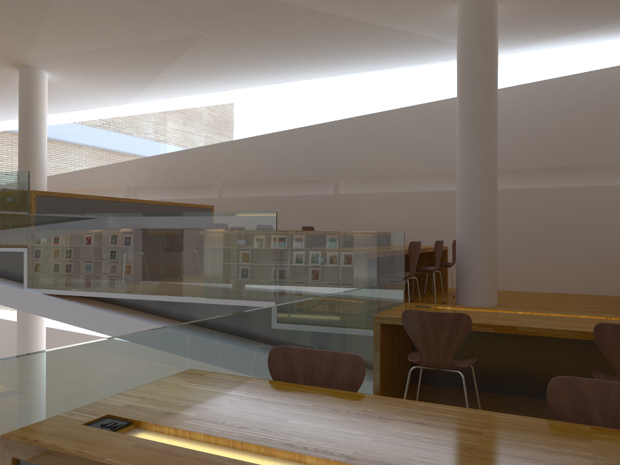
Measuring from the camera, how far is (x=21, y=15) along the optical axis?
6.90 m

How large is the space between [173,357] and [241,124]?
7669 millimetres

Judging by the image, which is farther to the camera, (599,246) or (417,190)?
(417,190)

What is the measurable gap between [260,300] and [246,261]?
0.35 m

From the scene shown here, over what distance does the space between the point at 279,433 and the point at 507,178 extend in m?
6.83

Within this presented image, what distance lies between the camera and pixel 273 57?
25.5 feet

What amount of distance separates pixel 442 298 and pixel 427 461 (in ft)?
17.3

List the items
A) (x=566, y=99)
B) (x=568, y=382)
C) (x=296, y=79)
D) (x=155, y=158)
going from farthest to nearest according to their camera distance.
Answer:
(x=155, y=158) > (x=296, y=79) > (x=566, y=99) > (x=568, y=382)

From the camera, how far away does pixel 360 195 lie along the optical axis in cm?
819

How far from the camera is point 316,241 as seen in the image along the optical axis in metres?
4.40

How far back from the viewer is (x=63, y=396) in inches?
63.9

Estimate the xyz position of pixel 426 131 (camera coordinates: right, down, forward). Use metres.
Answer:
(1.68, -1.46, 7.76)

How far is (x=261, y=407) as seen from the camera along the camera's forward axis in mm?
1593

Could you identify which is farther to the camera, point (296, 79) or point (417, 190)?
point (296, 79)

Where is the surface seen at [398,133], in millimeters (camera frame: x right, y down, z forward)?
(1312, -1464, 7940)

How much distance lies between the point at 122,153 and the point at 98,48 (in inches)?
117

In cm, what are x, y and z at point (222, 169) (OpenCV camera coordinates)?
(-152, -109, 931)

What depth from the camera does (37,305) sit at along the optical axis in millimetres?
5459

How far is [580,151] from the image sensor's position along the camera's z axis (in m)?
6.88

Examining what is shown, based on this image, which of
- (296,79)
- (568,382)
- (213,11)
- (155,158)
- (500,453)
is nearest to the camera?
(500,453)

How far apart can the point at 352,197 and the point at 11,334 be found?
844 cm

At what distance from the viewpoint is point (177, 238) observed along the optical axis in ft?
16.1

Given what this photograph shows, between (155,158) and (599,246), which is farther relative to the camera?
(155,158)
